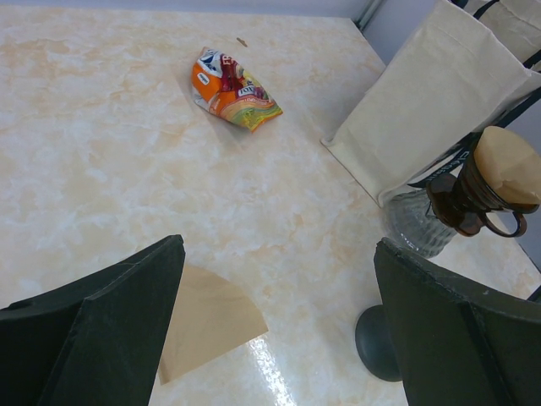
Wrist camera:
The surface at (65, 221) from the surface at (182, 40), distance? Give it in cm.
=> Around 35.3 cm.
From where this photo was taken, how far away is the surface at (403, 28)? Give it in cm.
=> Looks like 76.3 cm.
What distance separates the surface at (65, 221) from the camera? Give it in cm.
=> That's 34.5 cm.
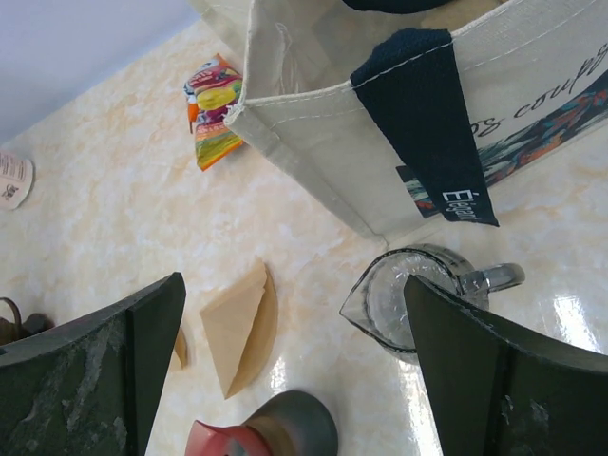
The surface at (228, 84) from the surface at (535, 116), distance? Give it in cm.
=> Around 37.1 cm.
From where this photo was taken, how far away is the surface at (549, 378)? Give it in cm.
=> Looks like 6.4 cm.
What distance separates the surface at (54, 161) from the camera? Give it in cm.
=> That's 70.1 cm.
